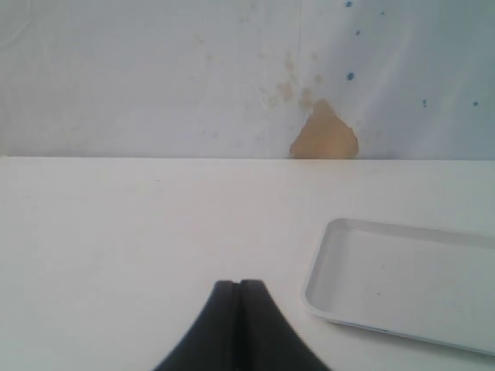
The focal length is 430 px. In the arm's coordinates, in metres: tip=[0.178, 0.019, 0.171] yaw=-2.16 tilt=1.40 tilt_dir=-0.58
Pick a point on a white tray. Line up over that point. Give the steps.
White tray: at (421, 283)
Where the gripper would land: below the image
Offset right in the image ~ 0.178 m
Offset up in the image ~ 0.233 m
Image right, in the arm's axes = (cos(yaw), sin(yaw)) = (cos(-2.16), sin(-2.16)) = (-0.556, -0.831)
Image up, in the arm's axes = (-sin(yaw), cos(yaw)) = (0.831, -0.556)
Move = offset right * image right + offset up * image up = 0.178 * (-0.556, -0.831) + 0.233 * (0.831, -0.556) = (0.095, -0.277) m
New position = tip + move = (0.178, 0.019) + (0.095, -0.277) = (0.273, -0.258) m
Distance to move = sqrt(0.095**2 + (-0.277)**2) = 0.293 m
Lined up already (within 0.02 m)? 0.293 >= 0.02, so no
